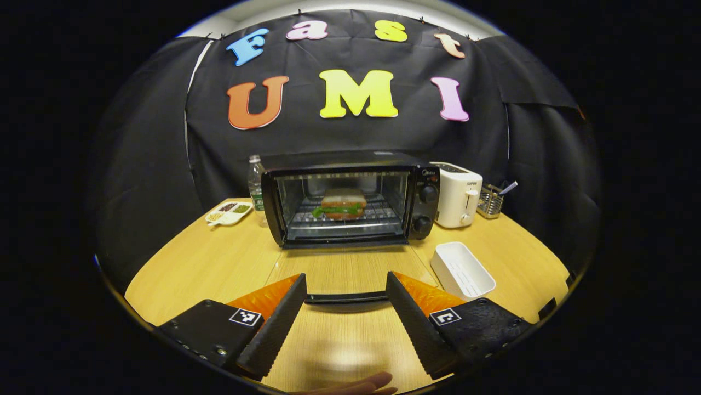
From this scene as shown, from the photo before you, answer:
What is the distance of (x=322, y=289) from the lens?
0.831 feet

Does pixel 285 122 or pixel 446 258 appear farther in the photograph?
pixel 285 122

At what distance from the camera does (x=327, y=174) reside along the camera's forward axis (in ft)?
0.914

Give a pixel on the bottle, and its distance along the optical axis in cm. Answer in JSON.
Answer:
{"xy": [255, 184], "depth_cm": 41.0}

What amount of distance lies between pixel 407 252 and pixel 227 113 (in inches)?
36.31

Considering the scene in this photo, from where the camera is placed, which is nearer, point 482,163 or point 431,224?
point 431,224

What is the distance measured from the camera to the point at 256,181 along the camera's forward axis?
409 millimetres

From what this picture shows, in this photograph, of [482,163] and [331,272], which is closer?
[331,272]

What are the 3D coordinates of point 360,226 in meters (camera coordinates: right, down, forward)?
(0.025, 0.062, 0.371)

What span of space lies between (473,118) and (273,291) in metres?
0.991

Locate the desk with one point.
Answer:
(202,269)

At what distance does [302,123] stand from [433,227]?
0.649 m

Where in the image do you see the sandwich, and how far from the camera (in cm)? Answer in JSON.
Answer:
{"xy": [342, 203], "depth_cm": 37.7}

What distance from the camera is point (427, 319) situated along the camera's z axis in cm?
6.7

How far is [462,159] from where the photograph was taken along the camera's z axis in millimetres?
698

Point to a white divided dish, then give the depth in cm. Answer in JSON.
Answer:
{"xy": [229, 213], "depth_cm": 47.8}

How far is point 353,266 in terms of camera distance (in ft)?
1.010

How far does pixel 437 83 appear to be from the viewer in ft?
1.877

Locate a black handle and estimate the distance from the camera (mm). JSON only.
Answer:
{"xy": [346, 298], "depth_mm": 210}

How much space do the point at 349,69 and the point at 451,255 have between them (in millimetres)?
858

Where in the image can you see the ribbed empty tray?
(463, 270)

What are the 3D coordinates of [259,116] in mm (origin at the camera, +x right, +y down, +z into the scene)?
(-383, -420, 604)

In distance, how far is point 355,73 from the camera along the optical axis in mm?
579
